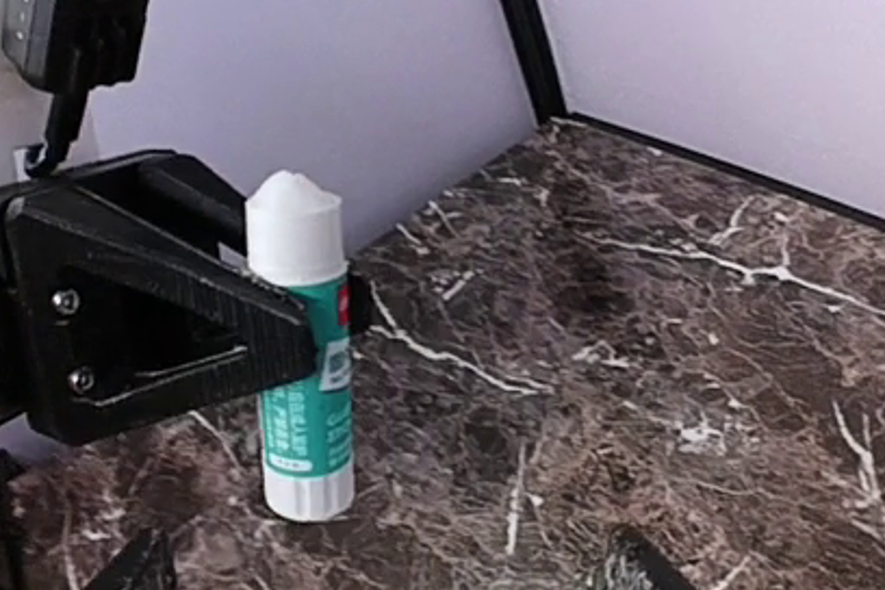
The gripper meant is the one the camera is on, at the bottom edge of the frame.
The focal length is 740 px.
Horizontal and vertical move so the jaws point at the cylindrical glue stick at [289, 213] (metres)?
left by 0.021; up by 0.014

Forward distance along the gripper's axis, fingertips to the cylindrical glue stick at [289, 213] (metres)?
0.078

